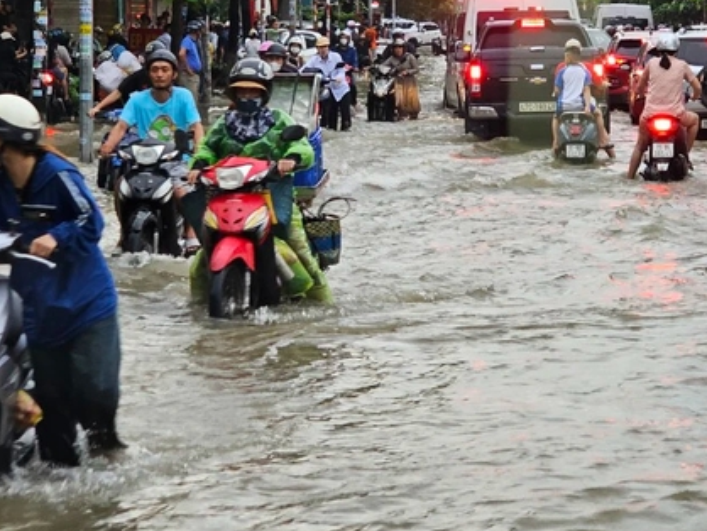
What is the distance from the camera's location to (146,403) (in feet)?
30.1

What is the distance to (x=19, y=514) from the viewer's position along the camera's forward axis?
22.9 feet

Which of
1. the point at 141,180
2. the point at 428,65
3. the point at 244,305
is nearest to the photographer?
the point at 244,305

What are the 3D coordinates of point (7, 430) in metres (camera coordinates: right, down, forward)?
(-1.25, 0.59, 7.21)

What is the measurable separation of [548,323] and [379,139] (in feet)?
60.6

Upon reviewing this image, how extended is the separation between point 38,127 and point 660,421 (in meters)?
3.06

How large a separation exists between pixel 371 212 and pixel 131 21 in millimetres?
37907

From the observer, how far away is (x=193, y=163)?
11.3 m

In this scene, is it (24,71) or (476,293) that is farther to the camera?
(24,71)

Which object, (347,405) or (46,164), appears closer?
(46,164)

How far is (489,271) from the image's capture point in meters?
13.9

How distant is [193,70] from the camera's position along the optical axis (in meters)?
31.5

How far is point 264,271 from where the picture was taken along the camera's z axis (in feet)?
37.3

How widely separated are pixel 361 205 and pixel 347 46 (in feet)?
76.2

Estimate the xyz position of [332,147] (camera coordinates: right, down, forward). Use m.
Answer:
(-0.30, -1.64, 27.57)

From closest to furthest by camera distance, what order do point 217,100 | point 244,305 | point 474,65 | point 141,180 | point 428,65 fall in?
point 244,305, point 141,180, point 474,65, point 217,100, point 428,65

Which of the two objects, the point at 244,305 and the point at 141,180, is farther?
the point at 141,180

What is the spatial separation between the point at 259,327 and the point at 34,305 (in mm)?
3864

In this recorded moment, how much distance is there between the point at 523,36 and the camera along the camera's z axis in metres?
28.3

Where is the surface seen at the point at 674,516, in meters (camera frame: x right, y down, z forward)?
(1.12, 0.87, 6.90)

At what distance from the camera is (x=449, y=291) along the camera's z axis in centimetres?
1291

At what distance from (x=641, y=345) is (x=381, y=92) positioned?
24.7 metres

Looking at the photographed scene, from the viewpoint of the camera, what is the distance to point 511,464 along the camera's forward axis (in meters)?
7.75
